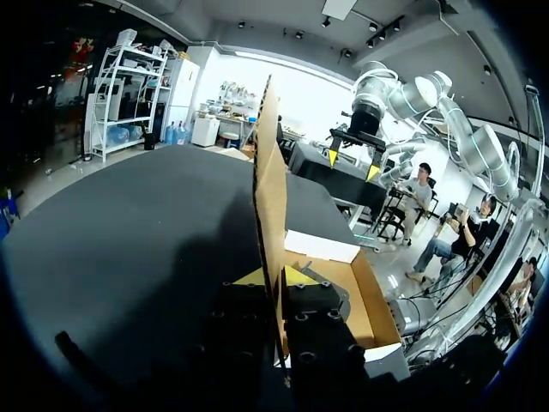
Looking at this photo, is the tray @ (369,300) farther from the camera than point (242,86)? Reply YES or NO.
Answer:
NO
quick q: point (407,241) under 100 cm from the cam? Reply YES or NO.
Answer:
NO
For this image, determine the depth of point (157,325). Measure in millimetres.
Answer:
116 mm
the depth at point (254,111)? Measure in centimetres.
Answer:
450.9 cm
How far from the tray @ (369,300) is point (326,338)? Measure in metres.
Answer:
0.218 m
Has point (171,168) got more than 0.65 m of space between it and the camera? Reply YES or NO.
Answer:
NO
